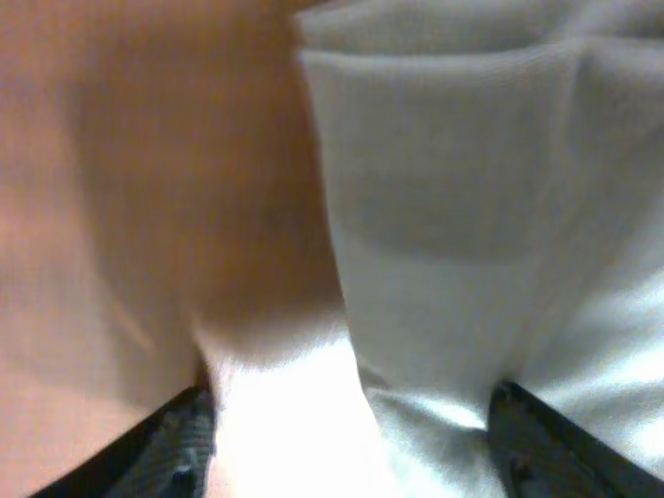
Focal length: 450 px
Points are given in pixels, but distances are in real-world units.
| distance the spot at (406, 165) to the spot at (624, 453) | 3 inches |
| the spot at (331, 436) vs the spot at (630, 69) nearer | The spot at (630, 69) |
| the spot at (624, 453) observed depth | 4 inches |
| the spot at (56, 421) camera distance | 4 inches |
